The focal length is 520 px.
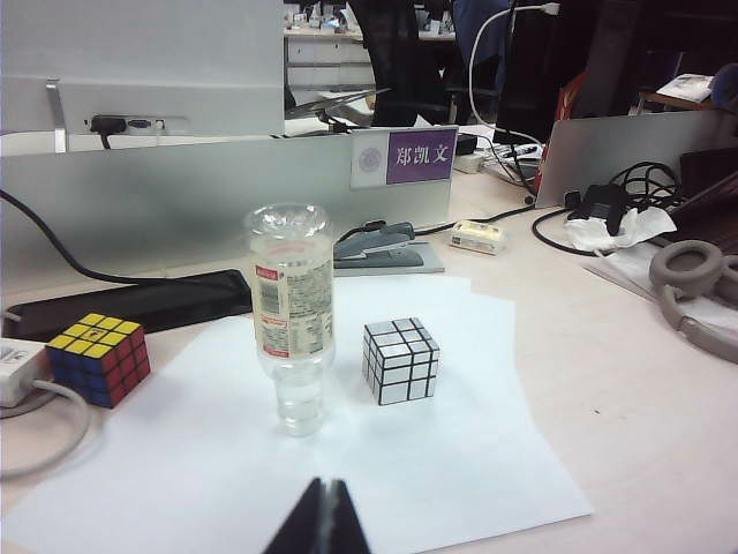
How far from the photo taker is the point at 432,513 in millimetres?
401

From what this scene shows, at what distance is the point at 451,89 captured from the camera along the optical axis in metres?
2.36

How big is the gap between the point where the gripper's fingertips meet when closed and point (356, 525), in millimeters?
325

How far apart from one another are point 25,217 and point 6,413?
25.6cm

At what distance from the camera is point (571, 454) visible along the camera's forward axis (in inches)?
18.22

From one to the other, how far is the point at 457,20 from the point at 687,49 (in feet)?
8.38

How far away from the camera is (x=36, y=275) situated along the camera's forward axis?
2.108 feet

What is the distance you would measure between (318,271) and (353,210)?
1.429 feet

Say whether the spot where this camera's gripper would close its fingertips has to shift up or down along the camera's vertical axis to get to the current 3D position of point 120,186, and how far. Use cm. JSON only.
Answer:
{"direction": "up", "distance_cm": 14.9}

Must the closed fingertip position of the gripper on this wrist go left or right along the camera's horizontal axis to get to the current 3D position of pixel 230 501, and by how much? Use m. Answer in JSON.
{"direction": "left", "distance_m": 0.104}

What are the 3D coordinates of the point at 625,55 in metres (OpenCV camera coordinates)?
(0.472, -0.425, 1.006)

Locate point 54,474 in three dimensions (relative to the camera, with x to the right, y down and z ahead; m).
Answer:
(-0.253, 0.153, 0.410)

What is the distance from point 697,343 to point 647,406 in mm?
152

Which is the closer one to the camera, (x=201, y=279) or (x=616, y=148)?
(x=201, y=279)

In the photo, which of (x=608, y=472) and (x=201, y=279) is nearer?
(x=608, y=472)

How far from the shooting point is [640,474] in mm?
447

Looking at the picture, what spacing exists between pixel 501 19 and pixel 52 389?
134.26 inches

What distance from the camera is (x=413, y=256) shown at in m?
0.76

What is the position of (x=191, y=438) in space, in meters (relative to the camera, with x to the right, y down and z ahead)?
(-0.160, 0.137, 0.451)

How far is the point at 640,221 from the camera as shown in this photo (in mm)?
841

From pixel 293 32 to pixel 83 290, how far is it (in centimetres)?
376.6

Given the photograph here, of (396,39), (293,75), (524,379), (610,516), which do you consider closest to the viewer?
(610,516)

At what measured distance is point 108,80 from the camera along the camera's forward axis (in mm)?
722

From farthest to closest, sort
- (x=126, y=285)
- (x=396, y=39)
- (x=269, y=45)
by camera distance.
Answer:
(x=396, y=39), (x=269, y=45), (x=126, y=285)

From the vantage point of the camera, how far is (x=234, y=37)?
2.434ft

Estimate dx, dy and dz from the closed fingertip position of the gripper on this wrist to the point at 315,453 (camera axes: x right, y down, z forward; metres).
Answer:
(-0.045, 0.110, 0.350)
